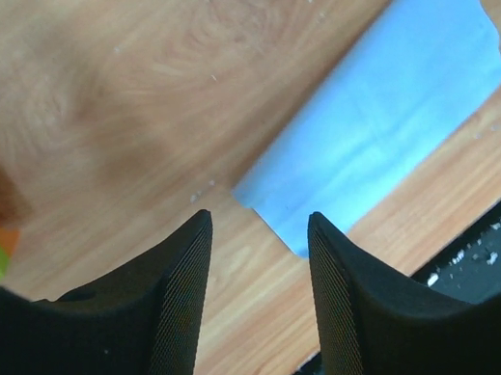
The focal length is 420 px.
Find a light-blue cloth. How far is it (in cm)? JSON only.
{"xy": [418, 74], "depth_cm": 18.7}
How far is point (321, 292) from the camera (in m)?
0.115
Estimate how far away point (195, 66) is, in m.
0.155
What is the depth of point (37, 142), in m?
0.146
